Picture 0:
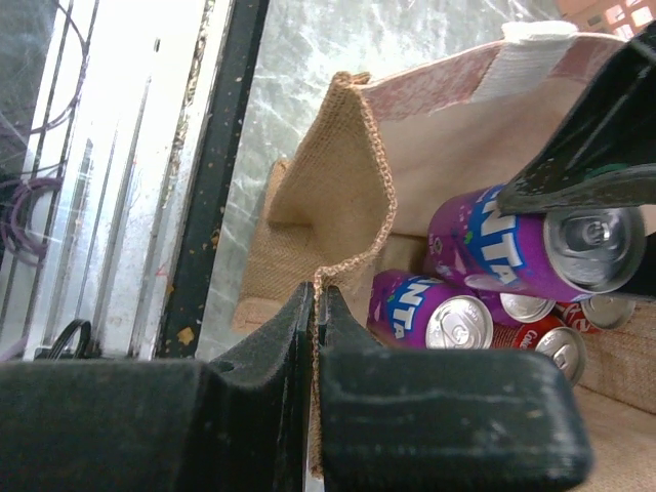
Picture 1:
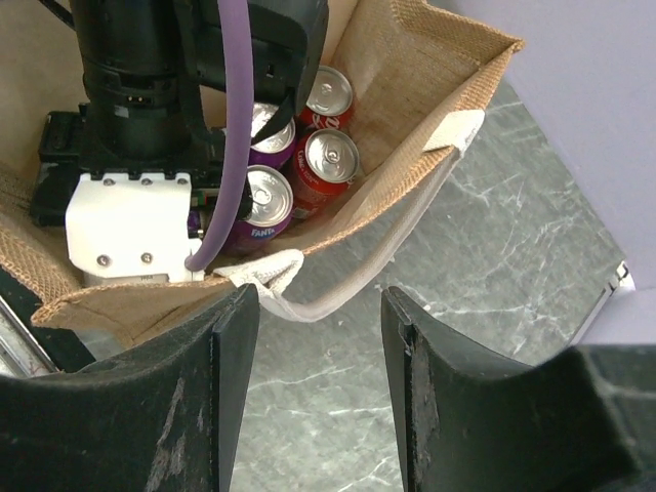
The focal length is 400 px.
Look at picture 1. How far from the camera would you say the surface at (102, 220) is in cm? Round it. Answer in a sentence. The surface at (102, 220) lies at roughly 20 centimeters from the camera.
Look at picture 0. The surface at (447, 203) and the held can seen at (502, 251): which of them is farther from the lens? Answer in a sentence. For the surface at (447, 203) versus the held can seen at (502, 251), the deeper object is the surface at (447, 203).
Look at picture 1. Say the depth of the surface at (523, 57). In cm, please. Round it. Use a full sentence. The distance from the camera to the surface at (523, 57) comes out to 64 centimeters.
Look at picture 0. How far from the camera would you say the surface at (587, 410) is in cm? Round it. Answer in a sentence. Seen from the camera, the surface at (587, 410) lies at a depth of 33 centimeters.
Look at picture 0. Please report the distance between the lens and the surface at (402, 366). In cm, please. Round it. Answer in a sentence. Relative to the camera, the surface at (402, 366) sits at a depth of 3 centimeters.
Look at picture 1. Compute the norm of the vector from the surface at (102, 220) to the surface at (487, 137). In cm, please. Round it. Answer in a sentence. The Euclidean distance from the surface at (102, 220) to the surface at (487, 137) measures 57 centimeters.
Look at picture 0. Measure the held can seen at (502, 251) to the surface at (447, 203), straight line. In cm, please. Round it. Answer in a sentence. The actual distance between the held can seen at (502, 251) and the surface at (447, 203) is close to 7 centimeters.
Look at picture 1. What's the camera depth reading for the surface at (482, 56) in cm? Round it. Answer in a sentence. In camera coordinates, the surface at (482, 56) has a depth of 29 centimeters.
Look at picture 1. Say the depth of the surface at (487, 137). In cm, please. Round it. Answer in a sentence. The z-distance from the camera to the surface at (487, 137) is 62 centimeters.
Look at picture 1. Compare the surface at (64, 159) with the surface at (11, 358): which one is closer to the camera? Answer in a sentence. Between the surface at (11, 358) and the surface at (64, 159), the nearer to the camera turns out to be the surface at (64, 159).
